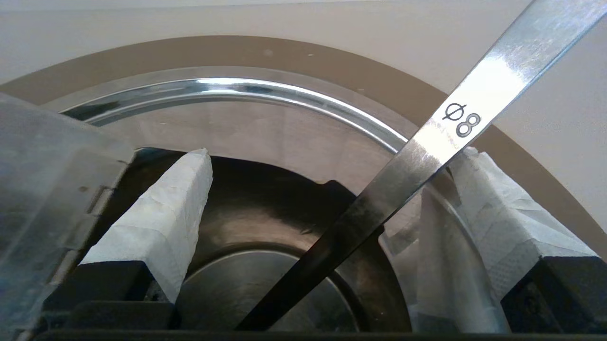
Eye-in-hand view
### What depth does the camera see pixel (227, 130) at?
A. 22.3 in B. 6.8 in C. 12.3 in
B

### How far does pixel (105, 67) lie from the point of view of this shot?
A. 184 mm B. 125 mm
A

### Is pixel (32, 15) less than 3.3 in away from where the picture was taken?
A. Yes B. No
B

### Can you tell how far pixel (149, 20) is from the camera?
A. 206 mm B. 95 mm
A

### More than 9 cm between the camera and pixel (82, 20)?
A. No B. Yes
B

